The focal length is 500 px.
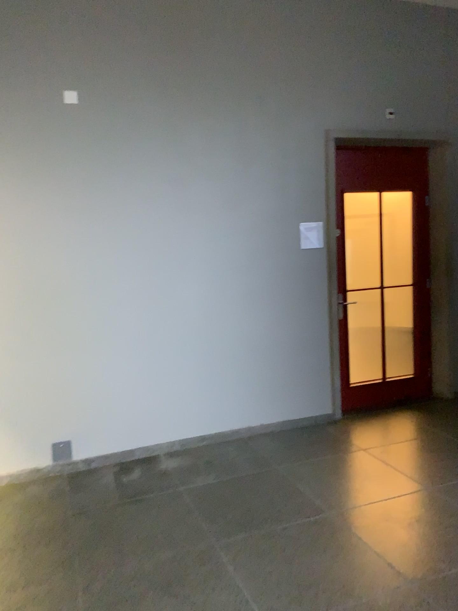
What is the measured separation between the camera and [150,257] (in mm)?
3773

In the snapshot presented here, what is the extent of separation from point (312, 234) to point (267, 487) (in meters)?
2.07

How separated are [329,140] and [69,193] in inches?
84.9

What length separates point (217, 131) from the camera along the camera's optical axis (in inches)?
153

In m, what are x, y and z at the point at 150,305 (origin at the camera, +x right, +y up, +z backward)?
(-0.59, -0.05, -3.80)

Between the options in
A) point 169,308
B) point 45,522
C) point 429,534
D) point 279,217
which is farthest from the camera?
point 279,217

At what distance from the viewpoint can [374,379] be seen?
4801 mm

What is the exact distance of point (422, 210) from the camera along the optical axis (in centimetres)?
471

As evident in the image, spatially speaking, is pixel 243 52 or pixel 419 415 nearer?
pixel 243 52

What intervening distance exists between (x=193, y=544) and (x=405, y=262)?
3.28m

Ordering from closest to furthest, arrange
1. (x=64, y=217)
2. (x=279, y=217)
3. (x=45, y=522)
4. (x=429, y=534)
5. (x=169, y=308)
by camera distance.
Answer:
1. (x=429, y=534)
2. (x=45, y=522)
3. (x=64, y=217)
4. (x=169, y=308)
5. (x=279, y=217)

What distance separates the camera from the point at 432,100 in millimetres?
4523

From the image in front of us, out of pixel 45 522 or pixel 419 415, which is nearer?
pixel 45 522

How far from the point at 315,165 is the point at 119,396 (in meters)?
2.43

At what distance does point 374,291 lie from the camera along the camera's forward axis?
15.4 ft

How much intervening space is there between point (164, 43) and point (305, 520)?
132 inches

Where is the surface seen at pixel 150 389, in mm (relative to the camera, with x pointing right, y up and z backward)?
(-592, -687, -3840)

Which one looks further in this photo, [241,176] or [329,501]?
[241,176]

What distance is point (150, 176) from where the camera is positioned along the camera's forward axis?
373 centimetres

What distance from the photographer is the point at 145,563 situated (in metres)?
2.46

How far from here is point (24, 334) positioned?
3492mm

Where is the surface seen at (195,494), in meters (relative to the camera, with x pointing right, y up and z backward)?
(-0.20, -1.22, -3.14)

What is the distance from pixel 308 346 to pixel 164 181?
180 cm
